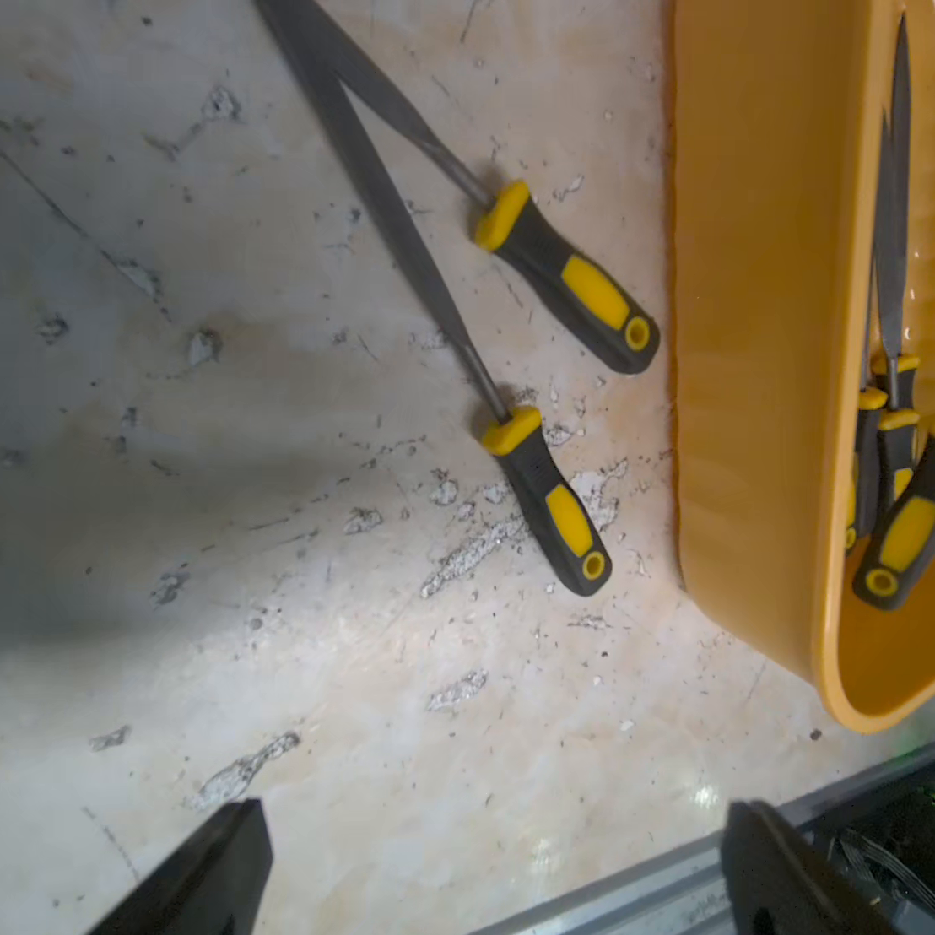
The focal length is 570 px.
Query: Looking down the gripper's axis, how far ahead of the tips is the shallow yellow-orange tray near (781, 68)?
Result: roughly 99 millimetres
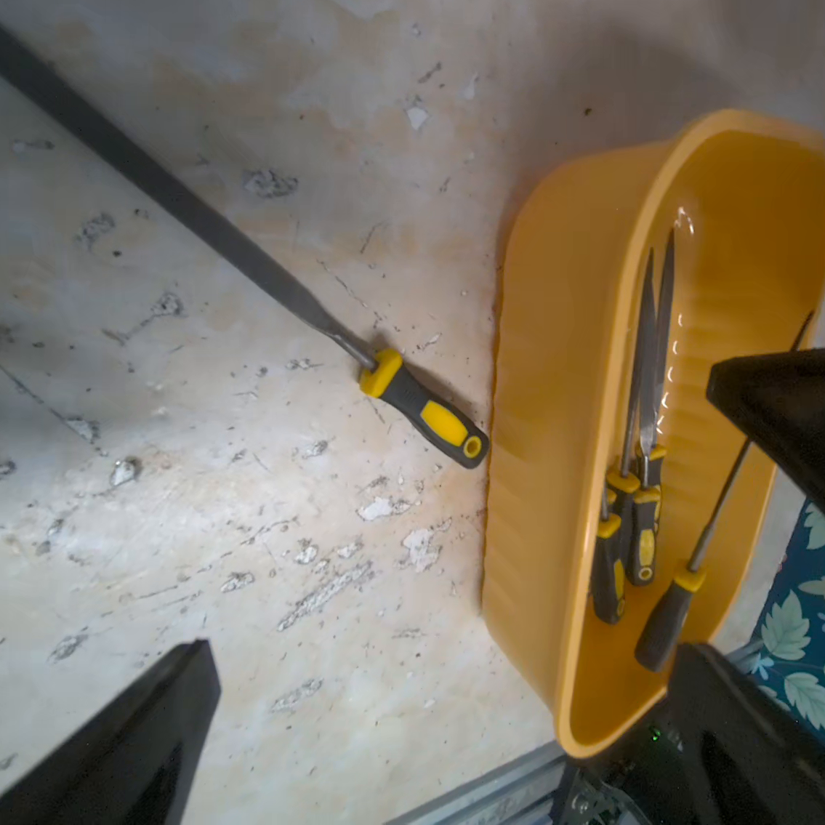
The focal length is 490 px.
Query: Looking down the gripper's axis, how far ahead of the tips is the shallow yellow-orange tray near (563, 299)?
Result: roughly 95 millimetres
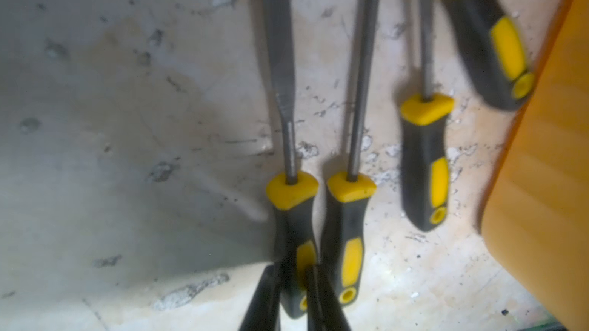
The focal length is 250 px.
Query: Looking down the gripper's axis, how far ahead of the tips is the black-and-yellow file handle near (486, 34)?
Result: roughly 25 millimetres
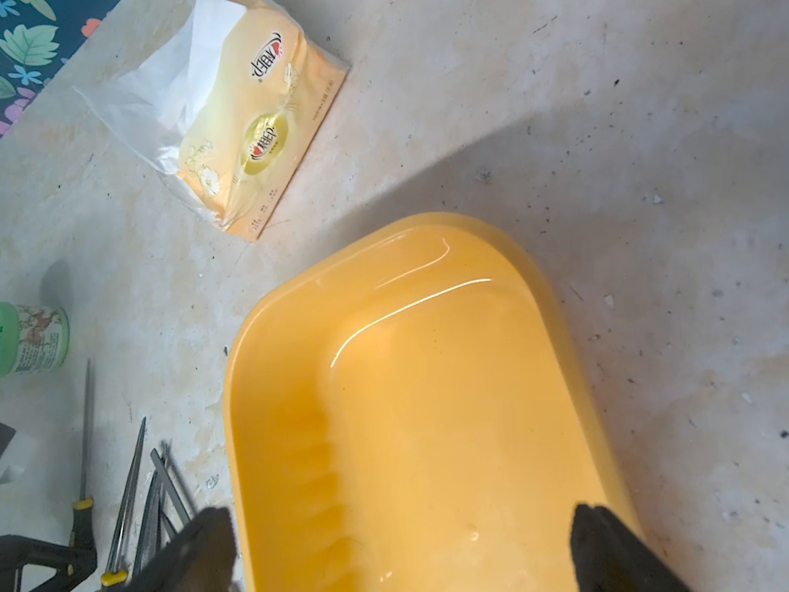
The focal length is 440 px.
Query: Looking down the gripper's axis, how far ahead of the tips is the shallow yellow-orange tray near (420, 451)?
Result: roughly 104 millimetres
